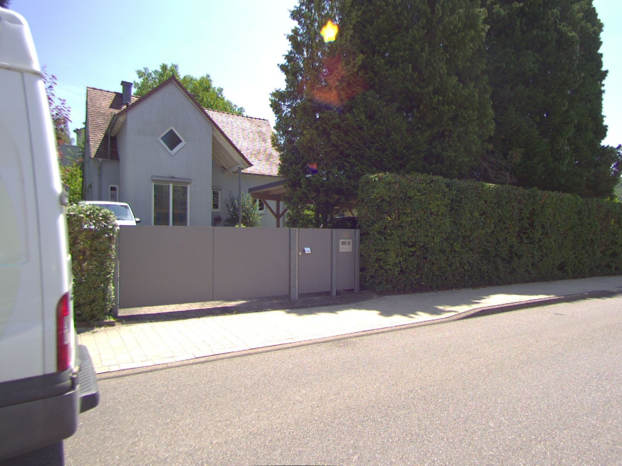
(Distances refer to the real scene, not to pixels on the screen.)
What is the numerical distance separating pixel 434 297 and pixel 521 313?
1625 millimetres

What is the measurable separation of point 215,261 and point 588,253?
1402 cm

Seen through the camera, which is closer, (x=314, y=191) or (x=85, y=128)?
(x=85, y=128)

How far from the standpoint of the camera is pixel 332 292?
8707 millimetres

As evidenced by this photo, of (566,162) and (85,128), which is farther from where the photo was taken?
(566,162)

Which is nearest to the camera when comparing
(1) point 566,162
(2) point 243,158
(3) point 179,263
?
(3) point 179,263

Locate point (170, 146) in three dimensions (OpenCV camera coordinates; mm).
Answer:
(-6677, -3915, 17932)

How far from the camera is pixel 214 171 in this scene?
2192cm

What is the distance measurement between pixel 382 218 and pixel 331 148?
3174 millimetres

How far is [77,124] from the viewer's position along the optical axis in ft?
6.51

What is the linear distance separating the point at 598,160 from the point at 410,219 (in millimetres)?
13777

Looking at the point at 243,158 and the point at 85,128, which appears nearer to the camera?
the point at 85,128

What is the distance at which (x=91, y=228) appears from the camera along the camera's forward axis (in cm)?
199

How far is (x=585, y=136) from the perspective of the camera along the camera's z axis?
15.5m

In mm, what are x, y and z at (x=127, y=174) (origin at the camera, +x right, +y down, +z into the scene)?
(-1023, -314, 2107)

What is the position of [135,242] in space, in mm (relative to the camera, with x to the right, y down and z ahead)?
(-978, 53, 2094)

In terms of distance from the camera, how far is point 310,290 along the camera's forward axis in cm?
879

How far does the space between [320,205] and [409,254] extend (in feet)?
10.5

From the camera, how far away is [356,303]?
7.84 meters

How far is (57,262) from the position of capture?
6.12 ft

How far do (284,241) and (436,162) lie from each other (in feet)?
18.8

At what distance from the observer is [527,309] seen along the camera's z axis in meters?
7.95

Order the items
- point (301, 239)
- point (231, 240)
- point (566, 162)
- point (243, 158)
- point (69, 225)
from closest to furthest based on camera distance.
point (69, 225) → point (231, 240) → point (301, 239) → point (566, 162) → point (243, 158)
